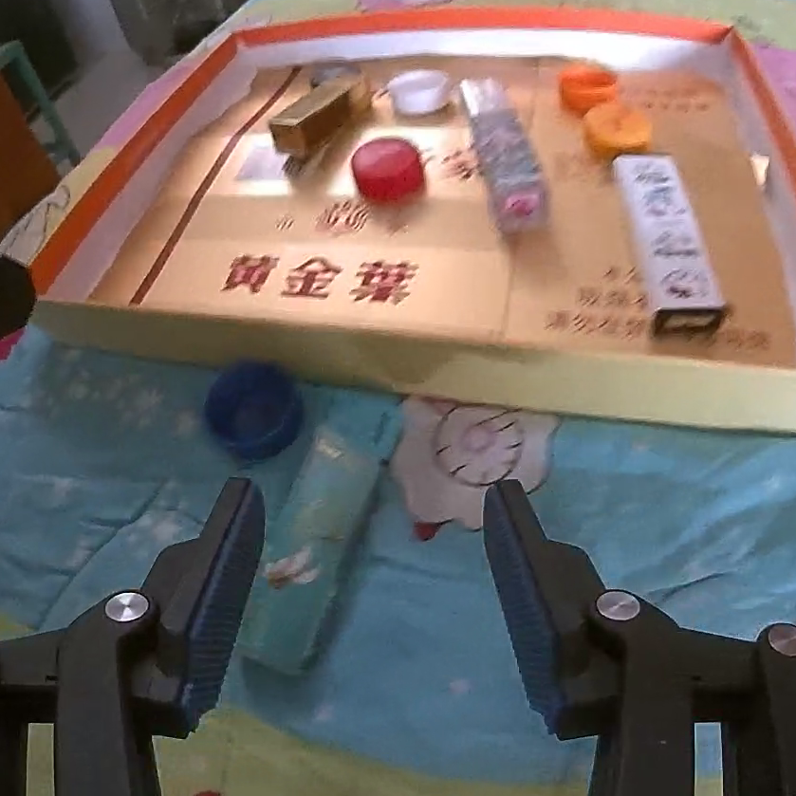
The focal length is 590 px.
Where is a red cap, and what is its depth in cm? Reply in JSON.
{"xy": [387, 169], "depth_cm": 22.7}
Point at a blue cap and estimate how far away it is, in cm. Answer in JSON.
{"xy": [252, 409], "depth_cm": 18.1}
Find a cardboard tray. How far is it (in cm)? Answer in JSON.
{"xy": [580, 380], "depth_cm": 14.9}
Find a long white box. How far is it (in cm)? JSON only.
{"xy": [670, 243], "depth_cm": 17.9}
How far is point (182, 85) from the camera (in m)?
0.292
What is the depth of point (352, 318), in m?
0.202
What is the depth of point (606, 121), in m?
0.221
